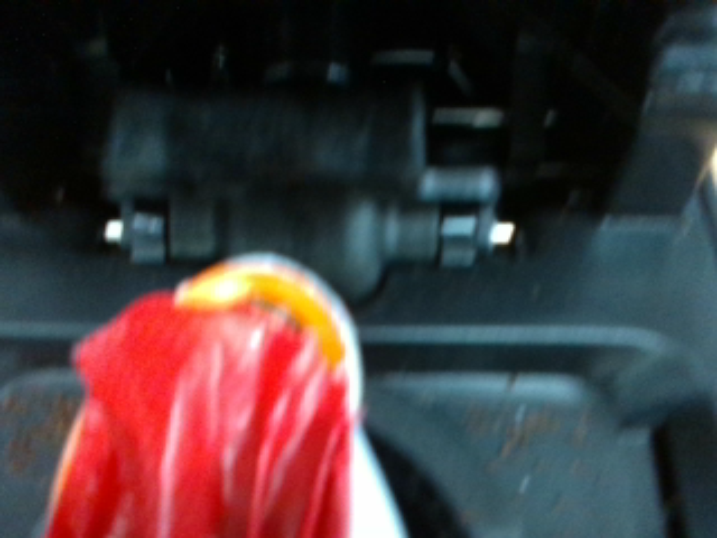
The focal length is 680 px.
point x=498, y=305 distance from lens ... 0.091 metres
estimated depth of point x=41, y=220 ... 0.100 metres
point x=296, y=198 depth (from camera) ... 0.089 metres
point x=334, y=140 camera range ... 0.067 metres
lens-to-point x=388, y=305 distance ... 0.091 metres
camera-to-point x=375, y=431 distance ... 0.084 metres
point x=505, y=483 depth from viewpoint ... 0.088 metres
